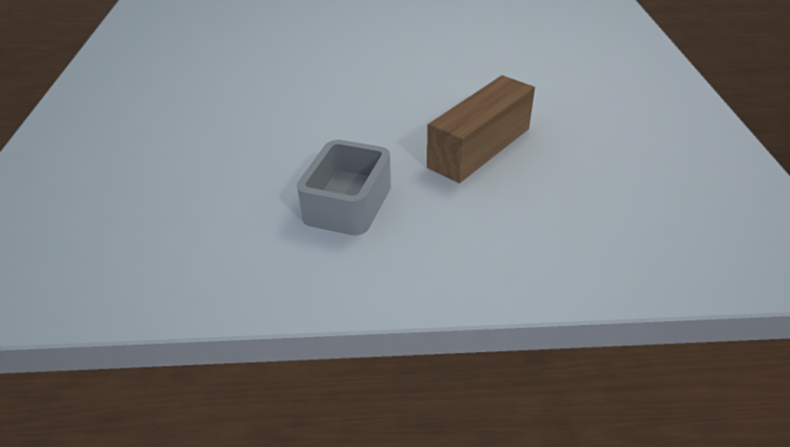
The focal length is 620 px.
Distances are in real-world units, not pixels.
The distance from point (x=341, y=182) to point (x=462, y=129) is 118 mm.
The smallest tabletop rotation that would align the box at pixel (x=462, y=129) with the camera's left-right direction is 49 degrees.
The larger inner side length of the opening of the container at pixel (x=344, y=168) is 66 mm.
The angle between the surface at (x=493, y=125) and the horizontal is 90 degrees.
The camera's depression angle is 41 degrees.
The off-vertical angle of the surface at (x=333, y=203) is 1 degree.
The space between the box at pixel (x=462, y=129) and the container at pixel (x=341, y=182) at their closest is 41 mm.
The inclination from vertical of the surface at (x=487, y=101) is 90 degrees.
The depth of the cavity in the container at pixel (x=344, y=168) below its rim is 30 mm.
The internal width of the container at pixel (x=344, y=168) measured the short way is 47 mm.
